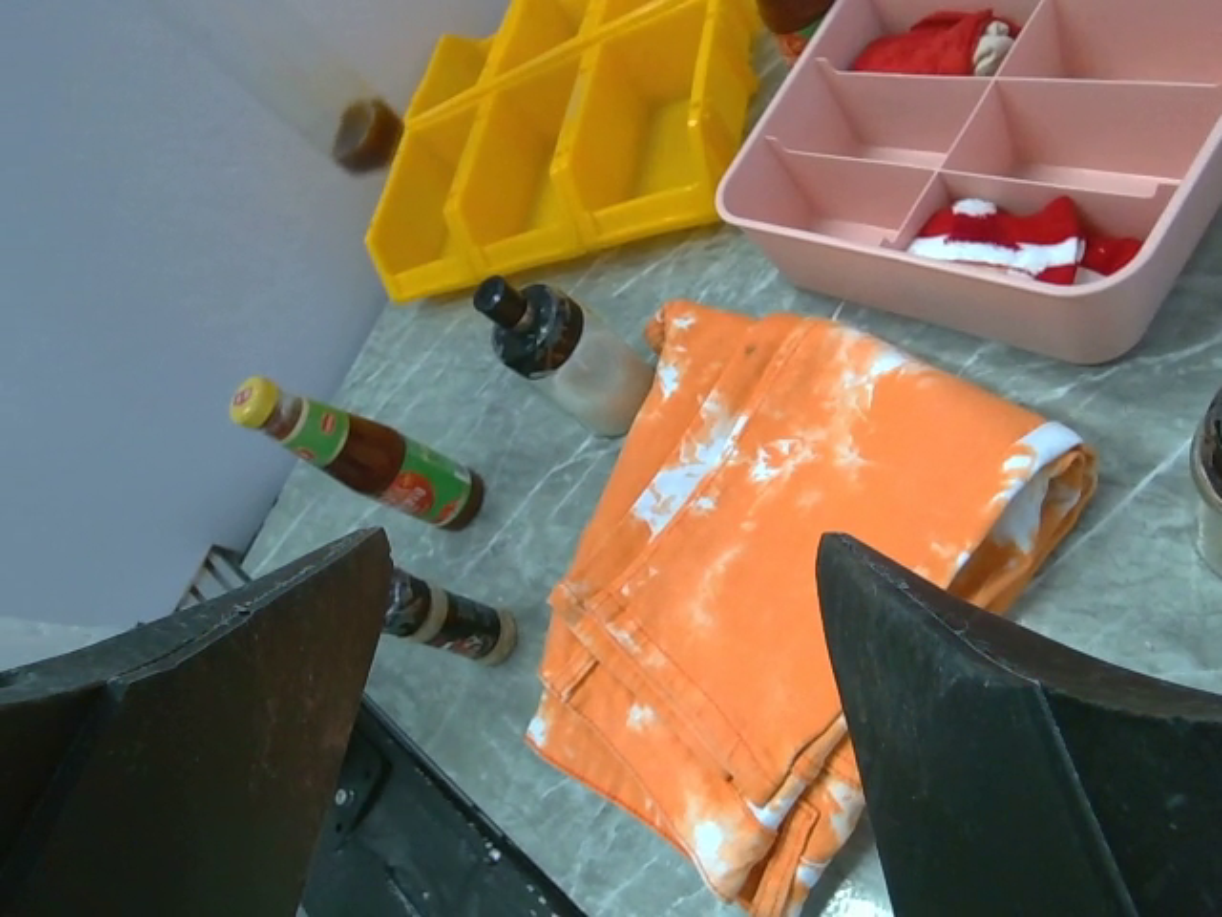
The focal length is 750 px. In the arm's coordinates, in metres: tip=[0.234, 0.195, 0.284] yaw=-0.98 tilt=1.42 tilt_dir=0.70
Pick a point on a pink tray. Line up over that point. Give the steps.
Pink tray: pixel (1100, 109)
Going straight down, the gripper lands at: (953, 736)
Offset right in the picture ≈ 0.140 m
Offset up in the picture ≈ 0.277 m
Picture right, in the arm's axes = (cos(yaw), sin(yaw)) = (cos(-0.98), sin(-0.98)) = (0.557, -0.830)
Picture up, in the arm's axes = (-sin(yaw), cos(yaw)) = (0.830, 0.557)
Move = offset right * picture right + offset up * picture up = 0.140 * (0.557, -0.830) + 0.277 * (0.830, 0.557) = (0.308, 0.038) m
New position = tip + move = (0.234, 0.195) + (0.308, 0.038) = (0.542, 0.233) m
Distance to move = sqrt(0.308^2 + 0.038^2) = 0.310 m
Lined up before the move (within 0.02 m)? 0.310 >= 0.02, so no
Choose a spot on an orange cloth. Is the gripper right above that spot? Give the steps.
Orange cloth: pixel (783, 430)
Going straight down, the gripper lands at: (953, 736)
Offset right in the picture ≈ -0.051 m
Offset up in the picture ≈ 0.162 m
Picture right, in the arm's axes = (cos(yaw), sin(yaw)) = (cos(-0.98), sin(-0.98)) = (0.557, -0.830)
Picture up, in the arm's axes = (-sin(yaw), cos(yaw)) = (0.830, 0.557)
Move = offset right * picture right + offset up * picture up = -0.051 * (0.557, -0.830) + 0.162 * (0.830, 0.557) = (0.106, 0.133) m
New position = tip + move = (0.234, 0.195) + (0.106, 0.133) = (0.340, 0.328) m
Distance to move = sqrt(0.106^2 + 0.133^2) = 0.170 m
Lined up (within 0.02 m)? 0.170 >= 0.02, so no
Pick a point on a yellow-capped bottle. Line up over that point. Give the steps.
Yellow-capped bottle: pixel (358, 449)
Going straight down, the gripper lands at: (953, 736)
Offset right in the picture ≈ -0.317 m
Offset up in the picture ≈ 0.192 m
Picture right, in the arm's axes = (cos(yaw), sin(yaw)) = (cos(-0.98), sin(-0.98)) = (0.557, -0.830)
Picture up, in the arm's axes = (-sin(yaw), cos(yaw)) = (0.830, 0.557)
Move = offset right * picture right + offset up * picture up = -0.317 * (0.557, -0.830) + 0.192 * (0.830, 0.557) = (-0.017, 0.370) m
New position = tip + move = (0.234, 0.195) + (-0.017, 0.370) = (0.217, 0.565) m
Distance to move = sqrt((-0.017)^2 + 0.370^2) = 0.370 m
Lined up before the move (within 0.02 m)? 0.370 >= 0.02, so no
